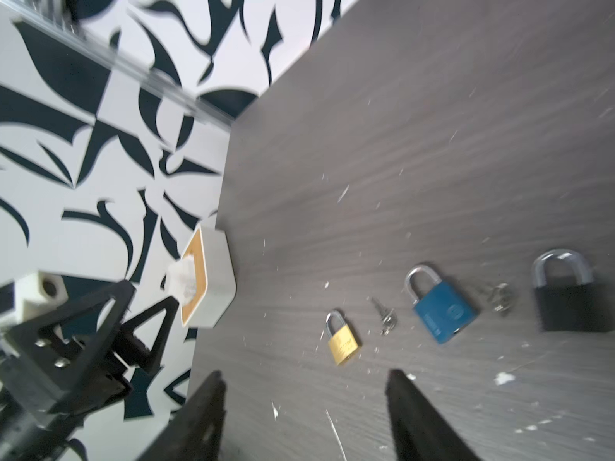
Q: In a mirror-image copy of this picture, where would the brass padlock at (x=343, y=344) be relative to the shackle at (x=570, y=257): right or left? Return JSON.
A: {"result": "right"}
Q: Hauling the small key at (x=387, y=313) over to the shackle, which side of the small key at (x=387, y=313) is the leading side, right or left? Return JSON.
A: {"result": "right"}
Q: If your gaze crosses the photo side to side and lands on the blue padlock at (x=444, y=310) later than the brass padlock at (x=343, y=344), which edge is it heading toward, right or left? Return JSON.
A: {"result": "right"}
